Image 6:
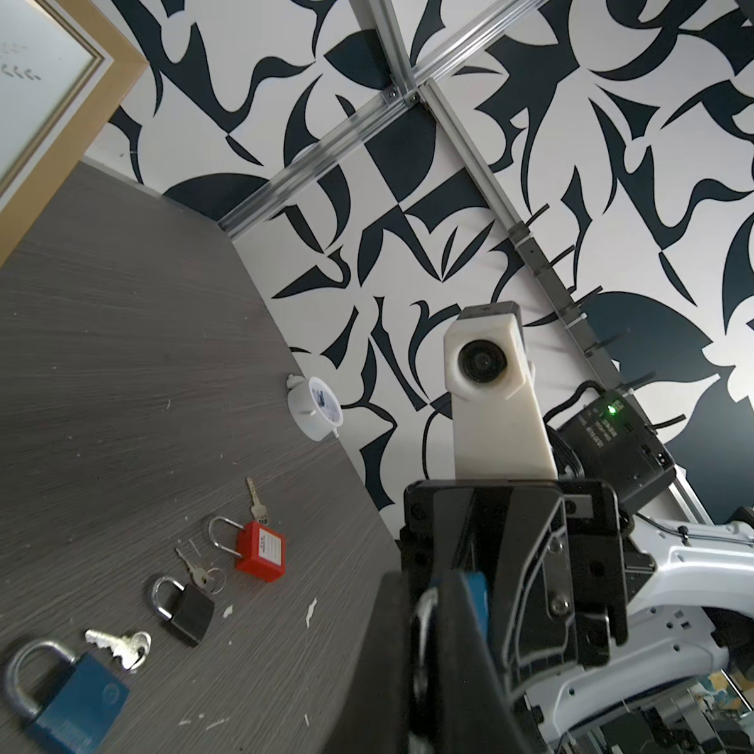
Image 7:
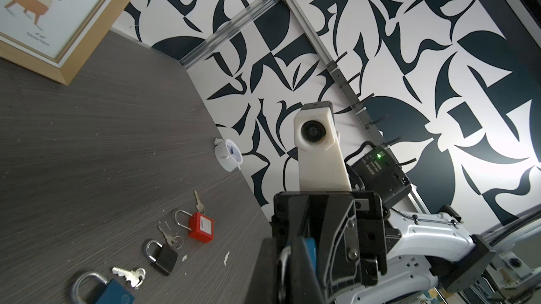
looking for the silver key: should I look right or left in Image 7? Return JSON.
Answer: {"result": "left"}
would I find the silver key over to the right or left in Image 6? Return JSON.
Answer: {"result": "left"}
